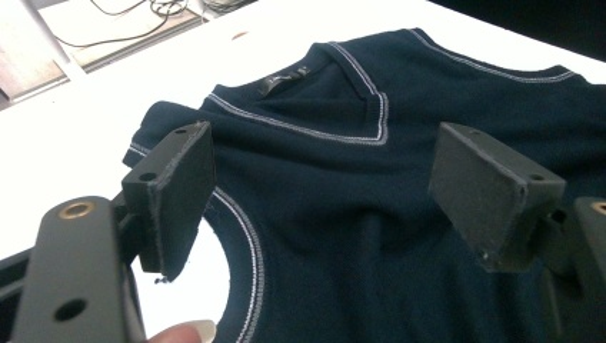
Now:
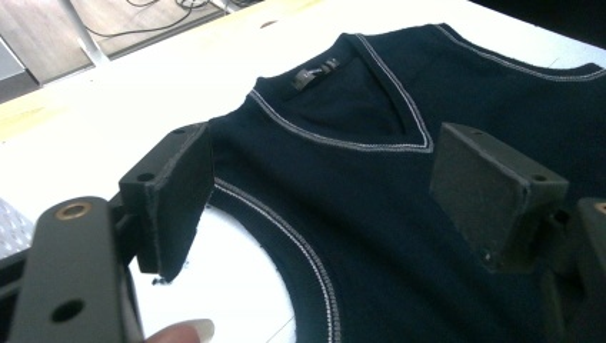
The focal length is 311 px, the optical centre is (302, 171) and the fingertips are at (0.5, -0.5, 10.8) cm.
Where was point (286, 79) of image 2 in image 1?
[255, 86]
